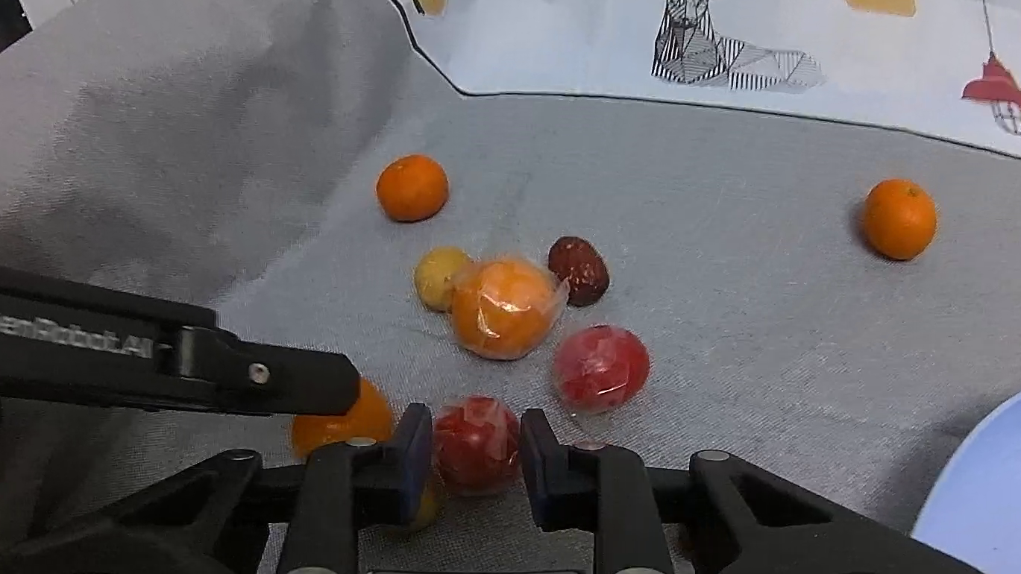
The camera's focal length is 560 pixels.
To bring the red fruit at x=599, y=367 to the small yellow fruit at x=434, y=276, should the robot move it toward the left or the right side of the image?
Left
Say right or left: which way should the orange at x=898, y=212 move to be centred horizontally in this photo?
Left
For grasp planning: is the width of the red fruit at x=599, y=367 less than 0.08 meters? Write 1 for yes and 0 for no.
1
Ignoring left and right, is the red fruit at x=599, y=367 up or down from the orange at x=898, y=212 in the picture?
Down
